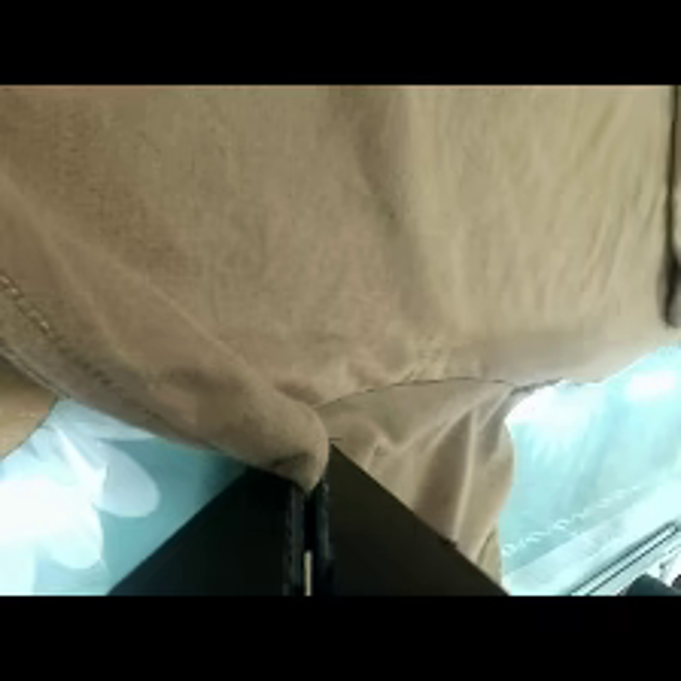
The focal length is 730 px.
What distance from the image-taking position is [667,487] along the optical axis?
58.5cm

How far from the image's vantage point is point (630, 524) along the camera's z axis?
54.7 centimetres

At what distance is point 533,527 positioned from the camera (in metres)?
0.399

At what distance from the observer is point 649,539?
610mm

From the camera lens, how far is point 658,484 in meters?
0.558

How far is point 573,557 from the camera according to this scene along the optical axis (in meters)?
0.472

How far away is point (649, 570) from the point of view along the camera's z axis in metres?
0.626

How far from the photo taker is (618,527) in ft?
1.718

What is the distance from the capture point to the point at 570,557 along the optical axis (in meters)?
0.468
